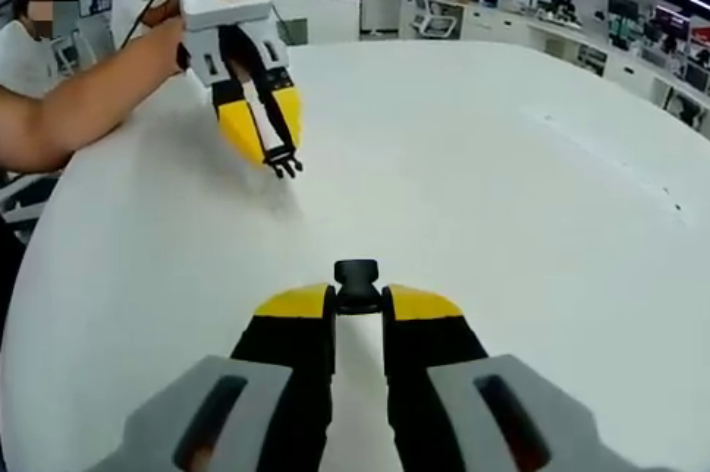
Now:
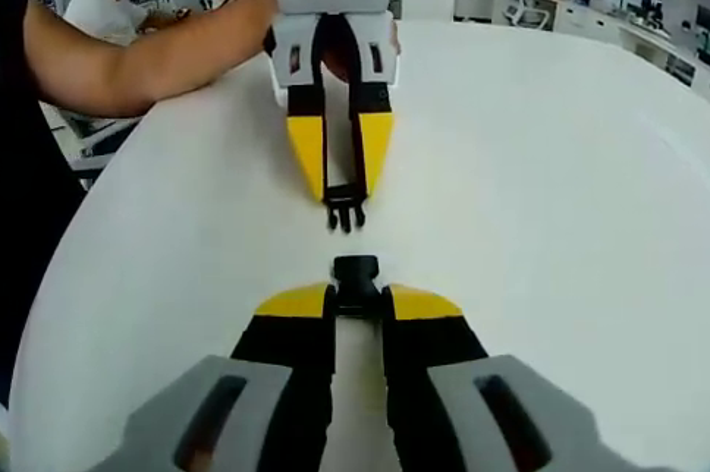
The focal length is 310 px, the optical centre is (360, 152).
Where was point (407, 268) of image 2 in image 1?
[289, 289]
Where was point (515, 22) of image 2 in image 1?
[422, 31]
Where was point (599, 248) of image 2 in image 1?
[477, 251]
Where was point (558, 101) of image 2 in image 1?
[444, 113]
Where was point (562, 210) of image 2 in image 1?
[438, 220]
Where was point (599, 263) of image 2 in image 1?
[476, 265]
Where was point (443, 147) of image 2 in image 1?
[324, 175]
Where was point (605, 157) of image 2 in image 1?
[489, 162]
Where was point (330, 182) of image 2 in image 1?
moved
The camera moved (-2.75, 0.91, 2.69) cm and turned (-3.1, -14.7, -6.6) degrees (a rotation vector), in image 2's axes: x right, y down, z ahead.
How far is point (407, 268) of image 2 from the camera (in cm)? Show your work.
Match in image 1: (289, 289)
Lens distortion: too large to triangulate
Depth ≈ 13.8 cm
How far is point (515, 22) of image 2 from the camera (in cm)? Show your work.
Match in image 1: (422, 31)
Lens distortion: too large to triangulate
Depth ≈ 269.4 cm
